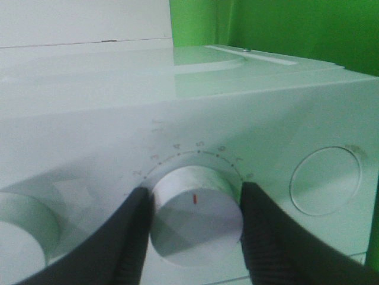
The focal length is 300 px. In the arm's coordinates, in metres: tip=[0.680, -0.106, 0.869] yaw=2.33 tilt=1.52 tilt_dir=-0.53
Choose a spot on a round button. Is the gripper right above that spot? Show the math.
Round button: pixel (324, 181)
Where the gripper would land: (190, 208)
Offset right in the image ≈ -0.009 m, ignoring height (the point only appears right of the landing spot because of the viewpoint)
Offset up in the image ≈ 0.003 m
Image right, in the arm's axes = (cos(yaw), sin(yaw)) = (cos(2.33), sin(2.33)) = (-0.688, 0.725)
Image up, in the arm's axes = (-sin(yaw), cos(yaw)) = (-0.725, -0.688)
Move = offset right × image right + offset up × image up = -0.009 × (-0.688, 0.725) + 0.003 × (-0.725, -0.688) = (0.004, -0.009) m
Goal = tip + move = (0.680, -0.106) + (0.004, -0.009) = (0.684, -0.115) m
Length of the move = √(0.004² + (-0.009)²) = 0.010 m
Lined up (within 0.02 m)? 0.010 < 0.02, so yes
